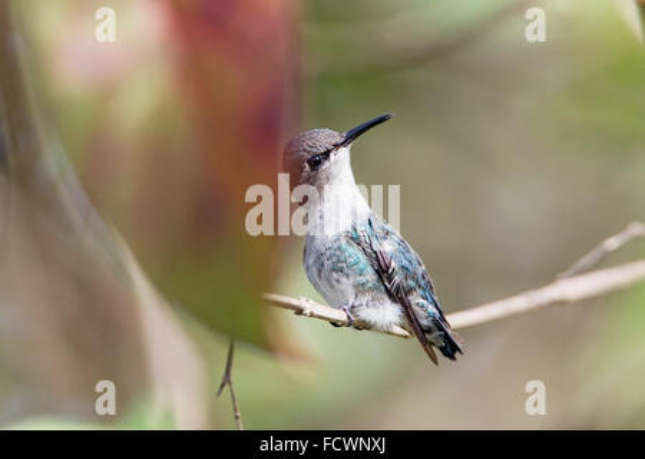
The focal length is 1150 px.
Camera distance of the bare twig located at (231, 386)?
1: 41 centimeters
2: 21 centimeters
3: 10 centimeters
2
